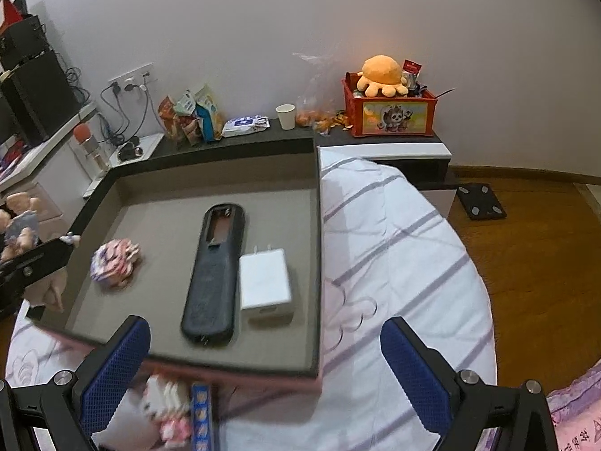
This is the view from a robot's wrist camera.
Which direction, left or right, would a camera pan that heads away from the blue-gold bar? right
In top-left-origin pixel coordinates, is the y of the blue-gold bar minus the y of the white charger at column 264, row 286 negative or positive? positive
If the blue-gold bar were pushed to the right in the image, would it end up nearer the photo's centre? yes
